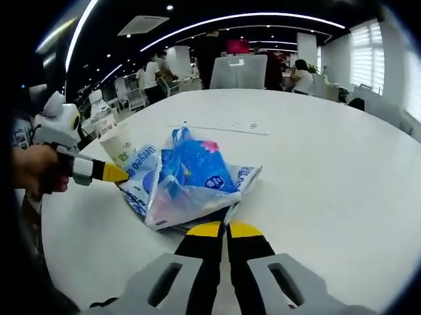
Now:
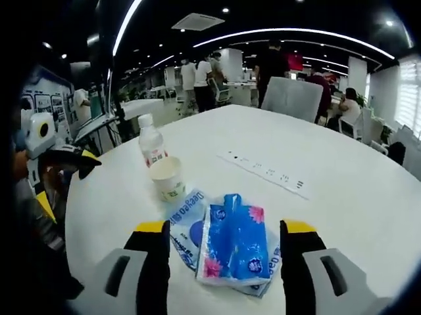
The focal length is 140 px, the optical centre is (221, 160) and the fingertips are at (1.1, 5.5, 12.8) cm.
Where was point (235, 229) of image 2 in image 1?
[183, 153]
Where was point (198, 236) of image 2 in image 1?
[150, 183]
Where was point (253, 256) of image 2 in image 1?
[211, 174]
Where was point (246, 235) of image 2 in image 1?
[199, 161]
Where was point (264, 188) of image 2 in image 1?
[217, 135]
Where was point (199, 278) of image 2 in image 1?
[149, 221]
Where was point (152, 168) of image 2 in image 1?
[102, 136]
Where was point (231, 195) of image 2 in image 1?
[178, 129]
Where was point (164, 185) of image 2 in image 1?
[114, 149]
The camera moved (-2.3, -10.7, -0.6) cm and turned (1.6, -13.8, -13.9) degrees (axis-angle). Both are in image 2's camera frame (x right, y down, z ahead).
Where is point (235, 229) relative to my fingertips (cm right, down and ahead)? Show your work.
In image 1: (183, 153)
Lens distortion: too large to triangulate
Depth ≈ 19.3 cm
Right of the camera ≈ 2.0 cm
Down from the camera ≈ 10.5 cm
From the fingertips = (right, down, depth) - fingertips = (2.0, 10.5, 19.3) - (1.1, 5.5, 12.8) = (0.9, 5.0, 6.5) cm
Between the fingers? no
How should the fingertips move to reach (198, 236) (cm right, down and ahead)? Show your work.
In image 1: (150, 183)
Lens distortion: too large to triangulate
Depth ≈ 20.7 cm
Right of the camera ≈ -3.8 cm
Down from the camera ≈ 12.8 cm
From the fingertips = (right, down, depth) - fingertips = (-3.8, 12.8, 20.7) - (1.1, 5.5, 12.8) = (-4.9, 7.3, 7.9) cm
Between the fingers? no
